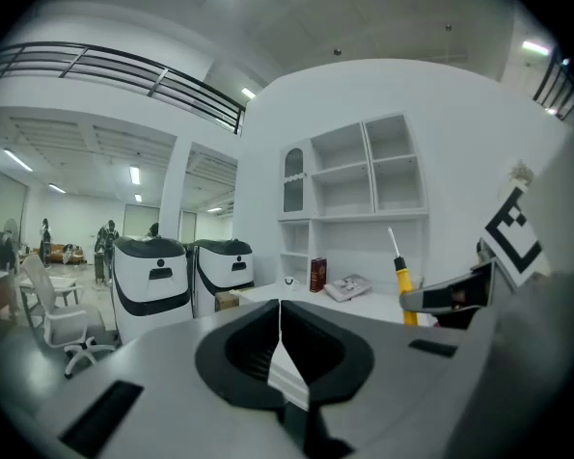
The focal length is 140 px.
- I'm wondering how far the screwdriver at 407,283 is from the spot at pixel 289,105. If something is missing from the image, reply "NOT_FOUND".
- 2239 mm
